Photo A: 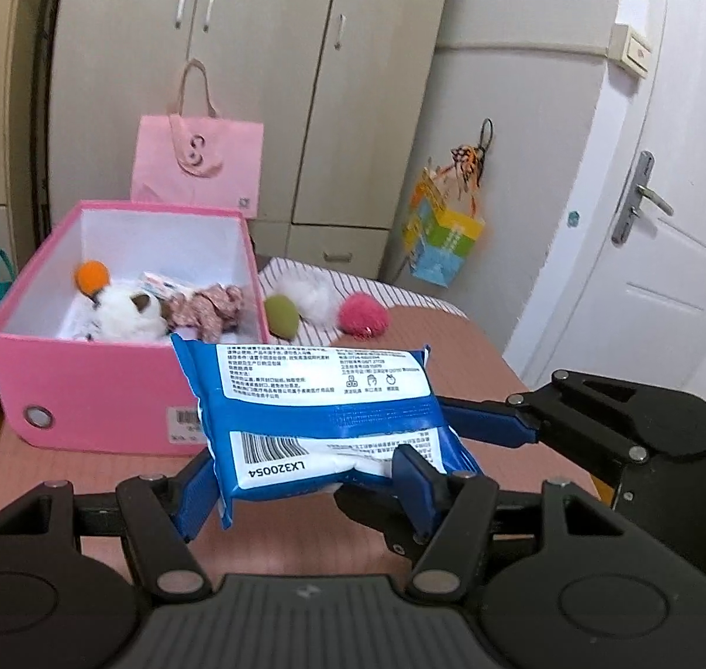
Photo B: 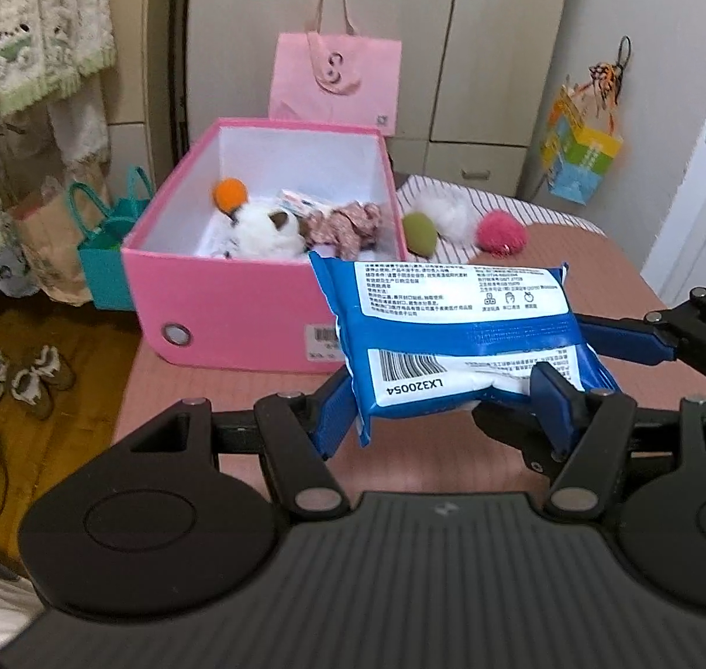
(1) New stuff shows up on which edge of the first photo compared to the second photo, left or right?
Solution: right
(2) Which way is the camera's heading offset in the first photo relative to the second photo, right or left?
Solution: right
